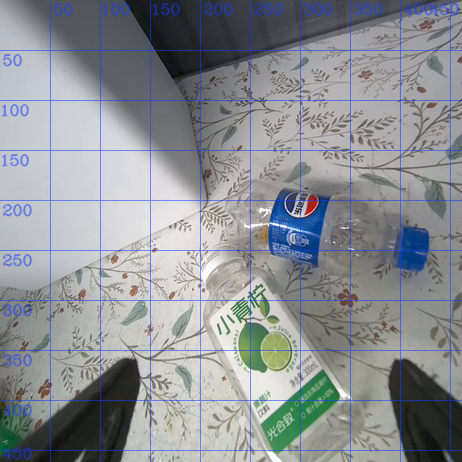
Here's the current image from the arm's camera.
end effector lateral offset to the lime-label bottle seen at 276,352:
Right by 0.01 m
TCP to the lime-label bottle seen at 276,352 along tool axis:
0.06 m
